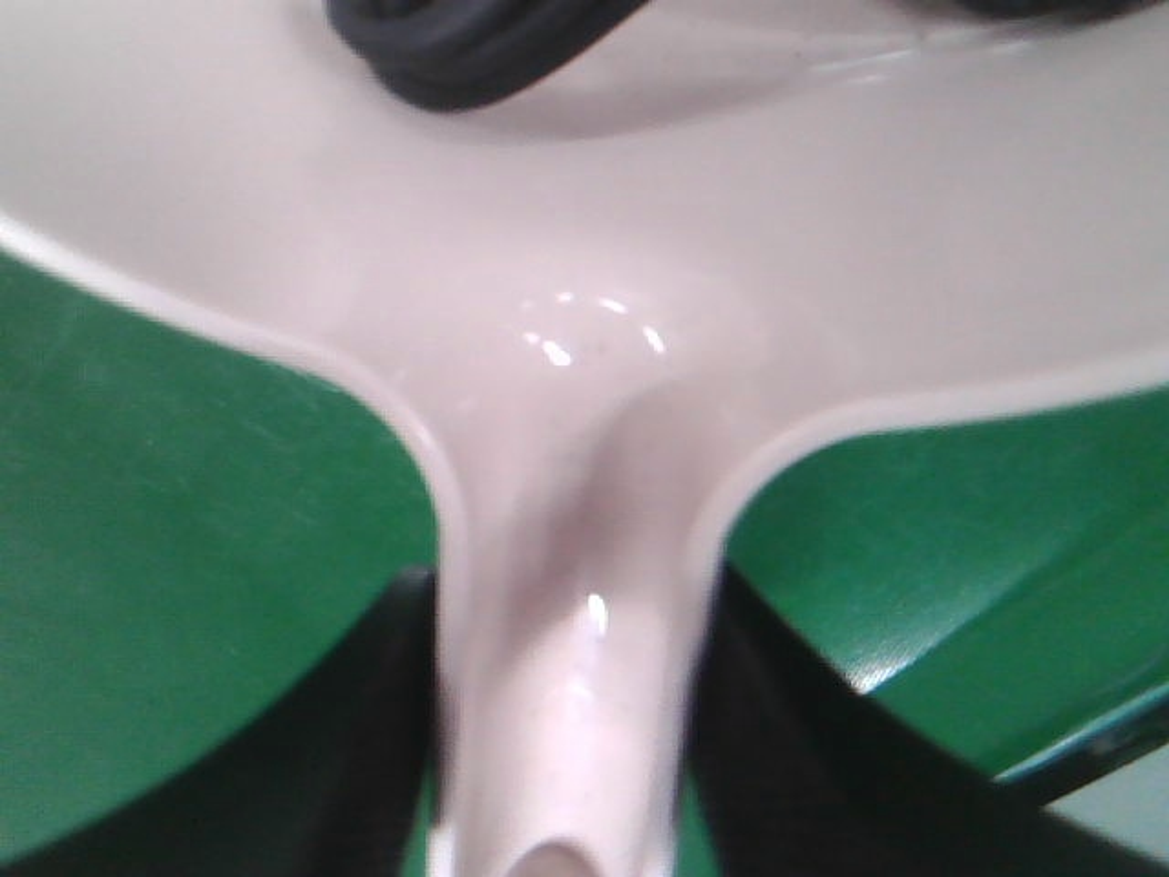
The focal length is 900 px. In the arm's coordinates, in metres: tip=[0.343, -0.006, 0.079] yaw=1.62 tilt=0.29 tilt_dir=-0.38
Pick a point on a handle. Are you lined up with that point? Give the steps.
Handle: pixel (567, 676)
Going straight down, the gripper lands at: (560, 623)
Error right in the picture: about 0.002 m
Error up in the picture: about 0.008 m, after correcting for the viewing angle (in raw pixels, the point is below the landing spot)
Picture right, in the arm's axes = (cos(yaw), sin(yaw)) = (cos(1.62), sin(1.62)) = (-0.049, 0.999)
Picture up, in the arm's axes = (-sin(yaw), cos(yaw)) = (-0.999, -0.049)
Move = error right * picture right + error up * picture up = 0.002 * (-0.049, 0.999) + 0.008 * (-0.999, -0.049) = (-0.008, 0.002) m
New position = tip + move = (0.343, -0.006) + (-0.008, 0.002) = (0.335, -0.004) m
Length of the move = sqrt((-0.008)^2 + 0.002^2) = 0.008 m
Lined up (within 0.02 m)? 0.008 < 0.02, so yes
